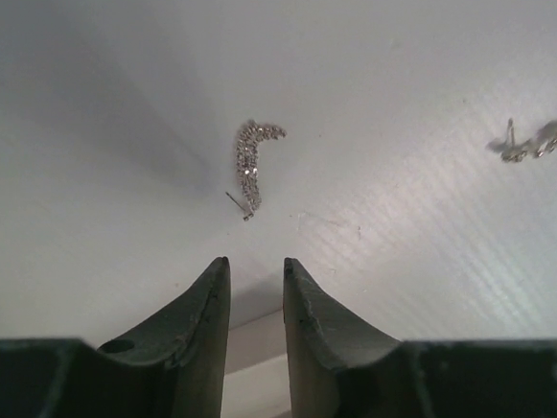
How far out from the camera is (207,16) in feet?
0.453

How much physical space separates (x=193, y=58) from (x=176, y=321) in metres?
0.097

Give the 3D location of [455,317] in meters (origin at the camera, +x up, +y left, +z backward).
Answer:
(-0.052, -0.084, -0.199)

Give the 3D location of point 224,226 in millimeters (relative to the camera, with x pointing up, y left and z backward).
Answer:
(-8, 23, -177)

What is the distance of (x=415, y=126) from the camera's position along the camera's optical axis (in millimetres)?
155

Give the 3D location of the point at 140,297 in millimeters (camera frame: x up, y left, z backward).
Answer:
(-43, 67, -196)

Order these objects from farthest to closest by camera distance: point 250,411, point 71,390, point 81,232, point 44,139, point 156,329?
point 250,411 → point 81,232 → point 44,139 → point 156,329 → point 71,390

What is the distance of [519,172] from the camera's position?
0.534 feet

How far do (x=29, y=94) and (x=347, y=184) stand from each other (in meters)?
0.127

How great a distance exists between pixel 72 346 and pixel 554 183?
18.3 centimetres

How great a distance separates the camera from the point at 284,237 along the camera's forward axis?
0.179m

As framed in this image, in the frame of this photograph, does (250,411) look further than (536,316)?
Yes

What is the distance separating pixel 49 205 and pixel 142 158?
0.163ft

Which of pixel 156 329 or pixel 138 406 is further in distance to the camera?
pixel 156 329

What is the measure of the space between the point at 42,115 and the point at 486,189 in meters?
0.176

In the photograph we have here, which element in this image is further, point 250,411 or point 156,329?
point 250,411

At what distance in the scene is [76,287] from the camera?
194 mm

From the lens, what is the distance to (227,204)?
0.172 m

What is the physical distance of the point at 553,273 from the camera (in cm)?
18.5

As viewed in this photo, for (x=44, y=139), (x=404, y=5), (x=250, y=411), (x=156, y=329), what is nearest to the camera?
(x=156, y=329)

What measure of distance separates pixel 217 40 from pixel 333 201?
0.076m

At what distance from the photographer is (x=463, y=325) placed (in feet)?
0.660

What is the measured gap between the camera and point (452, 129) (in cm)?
15.5
